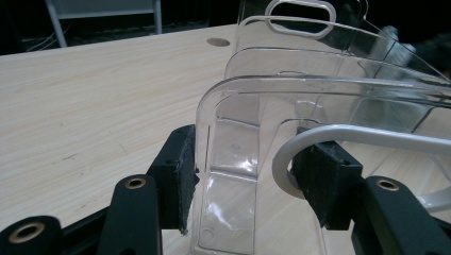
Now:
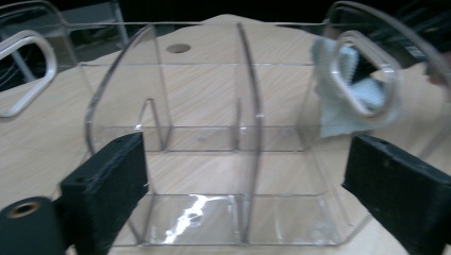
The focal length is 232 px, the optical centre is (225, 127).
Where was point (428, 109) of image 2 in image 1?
out of view
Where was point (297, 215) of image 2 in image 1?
hidden
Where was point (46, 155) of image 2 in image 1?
[87, 109]
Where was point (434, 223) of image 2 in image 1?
on the gripper
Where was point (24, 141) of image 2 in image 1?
[69, 94]
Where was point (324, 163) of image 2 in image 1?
hidden
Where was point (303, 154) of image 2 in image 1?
hidden
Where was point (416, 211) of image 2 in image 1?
on the gripper
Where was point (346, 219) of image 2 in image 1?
hidden
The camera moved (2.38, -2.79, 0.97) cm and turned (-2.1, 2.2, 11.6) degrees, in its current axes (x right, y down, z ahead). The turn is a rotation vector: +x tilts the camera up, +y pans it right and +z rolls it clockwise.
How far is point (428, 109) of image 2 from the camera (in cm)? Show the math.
Match in image 1: out of view, so can't triangulate
Depth ≈ 31.2 cm
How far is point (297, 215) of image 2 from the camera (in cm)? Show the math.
Match in image 1: hidden, so can't triangulate
Depth ≈ 20.3 cm
